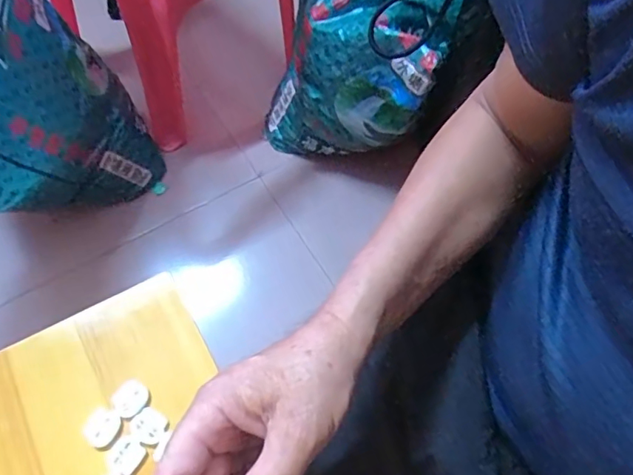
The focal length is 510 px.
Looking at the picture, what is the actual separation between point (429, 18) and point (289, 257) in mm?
497

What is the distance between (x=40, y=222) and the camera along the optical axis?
86.2cm

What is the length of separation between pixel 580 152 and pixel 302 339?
0.578 ft

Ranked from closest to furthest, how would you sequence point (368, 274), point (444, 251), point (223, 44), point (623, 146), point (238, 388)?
point (623, 146) < point (238, 388) < point (368, 274) < point (444, 251) < point (223, 44)

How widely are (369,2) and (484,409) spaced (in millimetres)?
644

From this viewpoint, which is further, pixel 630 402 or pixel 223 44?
pixel 223 44

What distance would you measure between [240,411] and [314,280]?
0.794m

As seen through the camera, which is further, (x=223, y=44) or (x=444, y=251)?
(x=223, y=44)

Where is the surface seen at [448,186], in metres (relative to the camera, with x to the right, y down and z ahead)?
(0.090, -0.035, 0.352)

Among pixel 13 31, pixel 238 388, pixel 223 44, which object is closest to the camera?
pixel 238 388

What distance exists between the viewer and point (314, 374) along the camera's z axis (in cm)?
27.2

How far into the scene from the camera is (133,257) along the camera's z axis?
975mm

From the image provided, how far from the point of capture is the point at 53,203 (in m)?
0.842

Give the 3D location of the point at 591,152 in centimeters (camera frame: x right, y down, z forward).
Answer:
(13.4, -4.1, 25.2)

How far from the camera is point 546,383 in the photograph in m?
0.336

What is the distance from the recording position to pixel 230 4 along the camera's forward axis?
0.934 m

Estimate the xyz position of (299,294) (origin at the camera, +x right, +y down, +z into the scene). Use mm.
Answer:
(-34, 117, 1049)

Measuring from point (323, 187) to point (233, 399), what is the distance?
77.0 cm

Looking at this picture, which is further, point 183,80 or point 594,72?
point 183,80

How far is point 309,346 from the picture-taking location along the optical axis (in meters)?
0.284

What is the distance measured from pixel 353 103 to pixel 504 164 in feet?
1.723

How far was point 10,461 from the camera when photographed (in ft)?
1.043

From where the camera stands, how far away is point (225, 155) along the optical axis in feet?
3.346
